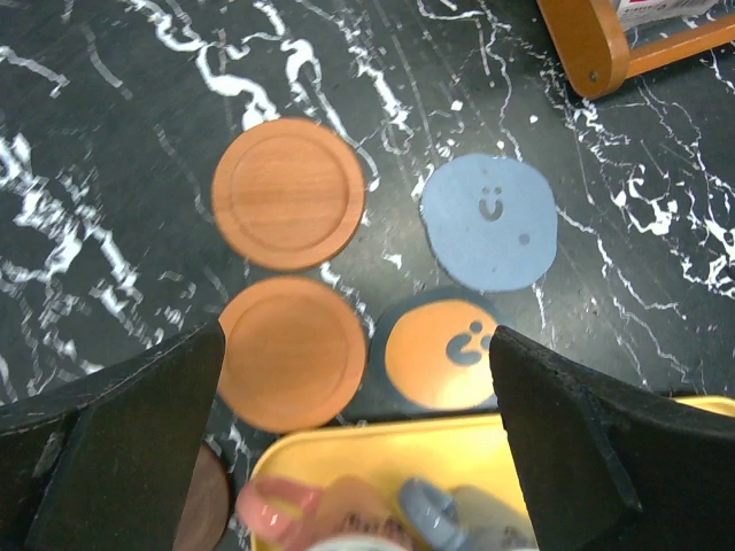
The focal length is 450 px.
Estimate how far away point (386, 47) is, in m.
0.28
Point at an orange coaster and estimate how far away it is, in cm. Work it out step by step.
Location: (289, 186)
Edge pixels: (288, 118), (288, 270)
Size in pixels = 270 - 118 = 152 px
Actual size ≈ 9.0 cm
Depth = focal length × actual size / size in pixels = 450 × 9.0 / 152 = 26.6 cm
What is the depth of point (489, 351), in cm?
15.0
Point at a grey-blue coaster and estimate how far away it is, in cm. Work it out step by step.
Location: (488, 209)
Edge pixels: (489, 156), (489, 290)
Size in pixels = 290 - 156 = 134 px
Actual size ≈ 8.2 cm
Depth = focal length × actual size / size in pixels = 450 × 8.2 / 134 = 27.5 cm
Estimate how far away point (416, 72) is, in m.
0.28
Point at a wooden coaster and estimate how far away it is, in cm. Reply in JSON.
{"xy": [204, 515], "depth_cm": 25.6}
